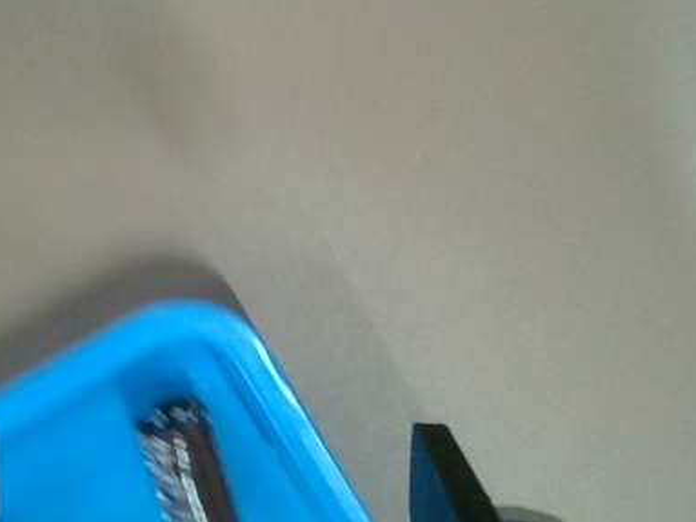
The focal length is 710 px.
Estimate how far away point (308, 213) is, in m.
0.294
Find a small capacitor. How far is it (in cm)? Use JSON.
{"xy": [175, 433], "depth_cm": 28.9}
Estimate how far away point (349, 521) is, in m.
0.290
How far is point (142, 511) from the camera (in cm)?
30.9
